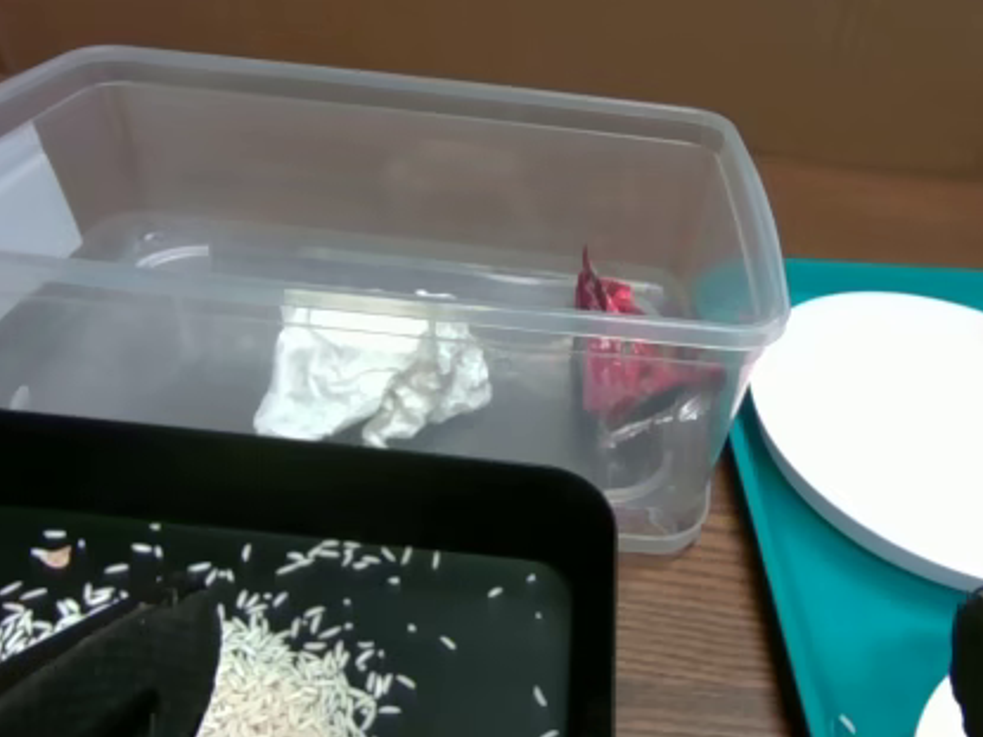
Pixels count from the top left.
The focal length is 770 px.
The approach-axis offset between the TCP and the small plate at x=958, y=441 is 22.7 centimeters.
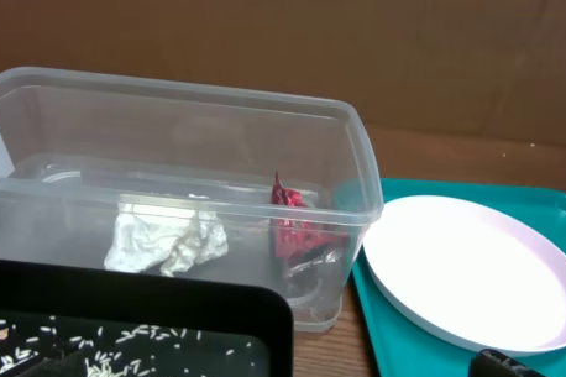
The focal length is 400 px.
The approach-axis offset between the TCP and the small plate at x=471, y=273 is 22.7 centimeters.
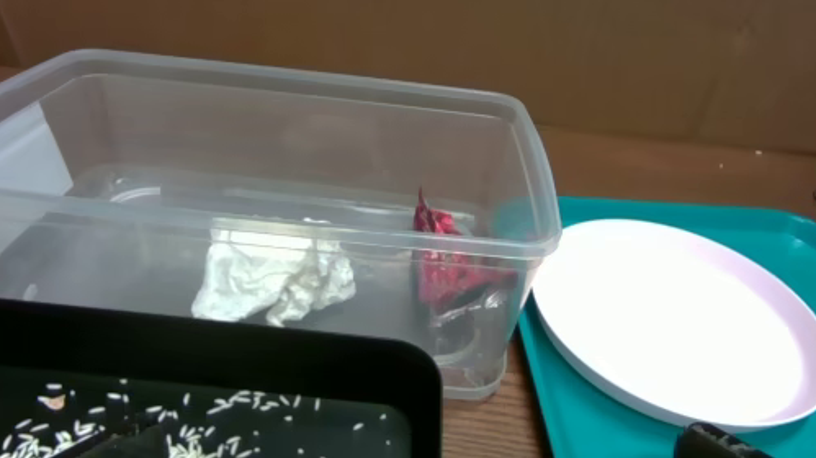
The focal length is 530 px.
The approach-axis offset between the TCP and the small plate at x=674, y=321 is 22.9 centimeters.
